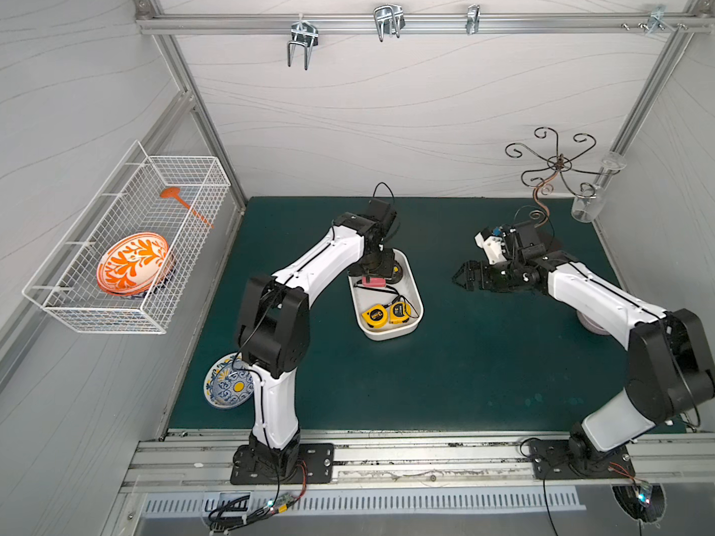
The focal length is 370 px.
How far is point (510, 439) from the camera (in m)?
0.790
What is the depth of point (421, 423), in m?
0.801
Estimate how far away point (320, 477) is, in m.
0.730
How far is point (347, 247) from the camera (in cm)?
62.5
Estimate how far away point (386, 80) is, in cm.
94.9
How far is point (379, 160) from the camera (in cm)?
113.7
